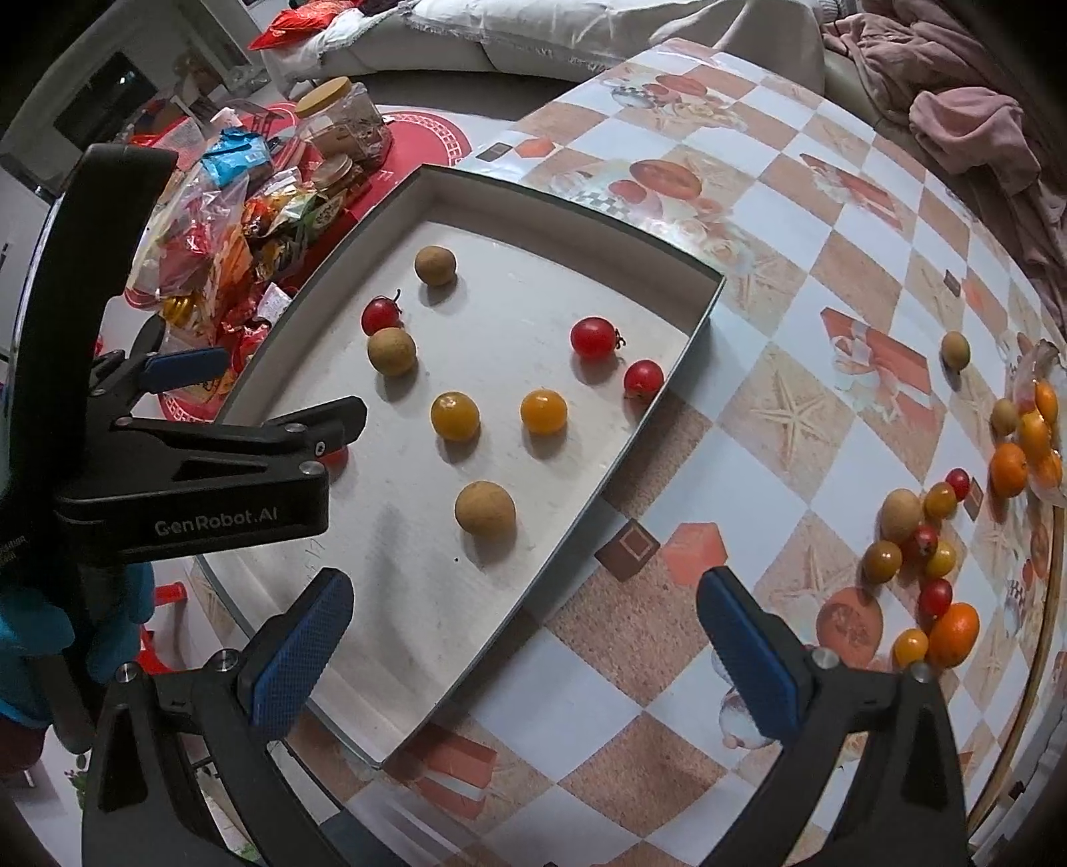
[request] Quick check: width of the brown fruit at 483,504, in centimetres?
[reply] 2.6 centimeters
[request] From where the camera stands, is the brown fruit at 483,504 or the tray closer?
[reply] the brown fruit
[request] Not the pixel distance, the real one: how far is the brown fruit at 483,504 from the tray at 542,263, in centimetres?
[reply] 14.5 centimeters
